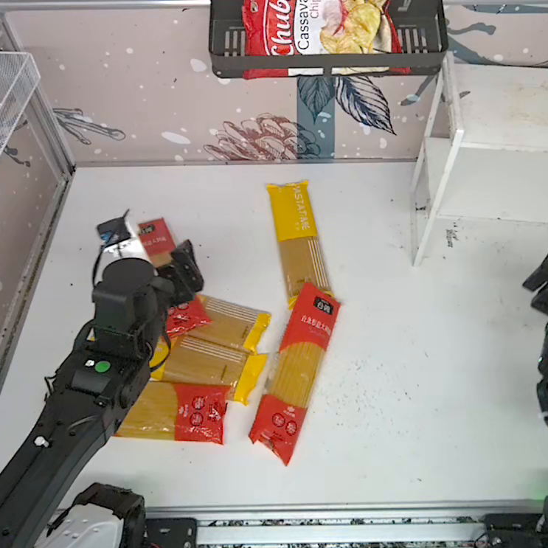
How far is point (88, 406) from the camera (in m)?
0.53
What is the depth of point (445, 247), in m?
1.09
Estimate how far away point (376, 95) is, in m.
1.16
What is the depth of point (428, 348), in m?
0.93
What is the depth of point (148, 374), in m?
0.61
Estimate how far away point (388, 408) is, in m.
0.88
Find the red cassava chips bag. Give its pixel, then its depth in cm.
(305, 19), 88.7 cm
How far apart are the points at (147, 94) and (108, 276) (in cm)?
64.9
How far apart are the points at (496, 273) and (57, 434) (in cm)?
83.9
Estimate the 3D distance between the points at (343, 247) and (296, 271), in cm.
11.5
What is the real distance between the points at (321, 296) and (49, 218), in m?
0.66
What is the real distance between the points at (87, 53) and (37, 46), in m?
0.09
